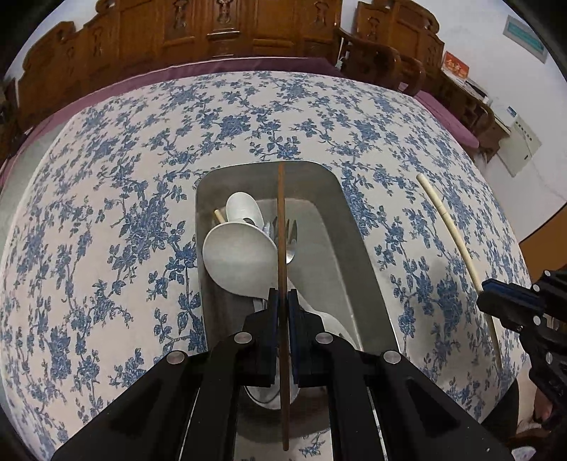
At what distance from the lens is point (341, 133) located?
314 millimetres

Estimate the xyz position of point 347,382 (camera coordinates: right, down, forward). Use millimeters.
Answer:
(20, 44, 56)

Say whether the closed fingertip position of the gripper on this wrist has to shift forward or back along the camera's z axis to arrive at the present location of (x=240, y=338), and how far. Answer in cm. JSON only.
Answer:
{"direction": "back", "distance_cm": 5.1}

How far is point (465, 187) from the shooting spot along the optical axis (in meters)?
0.318

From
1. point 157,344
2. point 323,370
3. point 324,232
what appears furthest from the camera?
point 324,232

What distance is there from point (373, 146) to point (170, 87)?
1.475ft

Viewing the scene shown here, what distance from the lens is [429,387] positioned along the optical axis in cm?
4.6

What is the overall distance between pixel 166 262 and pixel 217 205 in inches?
2.91

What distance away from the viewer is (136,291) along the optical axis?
168 mm

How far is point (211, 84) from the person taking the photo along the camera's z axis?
1.191 feet

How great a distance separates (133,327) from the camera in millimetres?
152

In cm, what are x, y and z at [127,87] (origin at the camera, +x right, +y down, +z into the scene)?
(-68.5, -67.5, 58.7)

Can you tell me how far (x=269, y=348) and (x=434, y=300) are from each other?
0.221 metres

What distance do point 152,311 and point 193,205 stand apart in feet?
0.384

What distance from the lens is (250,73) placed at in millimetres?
408

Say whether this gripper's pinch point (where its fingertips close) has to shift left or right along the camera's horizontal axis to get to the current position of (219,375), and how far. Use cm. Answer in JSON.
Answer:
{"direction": "left", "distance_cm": 2.0}

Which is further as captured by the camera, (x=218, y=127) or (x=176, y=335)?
(x=218, y=127)

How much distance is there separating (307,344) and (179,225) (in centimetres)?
18.1

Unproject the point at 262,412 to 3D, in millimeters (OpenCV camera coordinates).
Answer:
(-17, 138, 136)

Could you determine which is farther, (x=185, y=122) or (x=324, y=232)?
(x=185, y=122)

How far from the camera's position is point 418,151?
13.22 inches

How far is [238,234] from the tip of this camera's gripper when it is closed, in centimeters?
5.4

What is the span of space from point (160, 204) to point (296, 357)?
0.218 metres

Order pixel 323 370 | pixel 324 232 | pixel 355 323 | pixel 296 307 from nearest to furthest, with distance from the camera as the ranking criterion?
pixel 323 370 < pixel 296 307 < pixel 355 323 < pixel 324 232

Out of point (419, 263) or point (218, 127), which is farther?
point (218, 127)

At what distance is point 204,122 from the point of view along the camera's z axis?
28.9cm

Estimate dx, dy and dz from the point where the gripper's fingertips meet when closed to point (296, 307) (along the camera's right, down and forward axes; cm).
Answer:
(0.6, -0.3, -3.0)
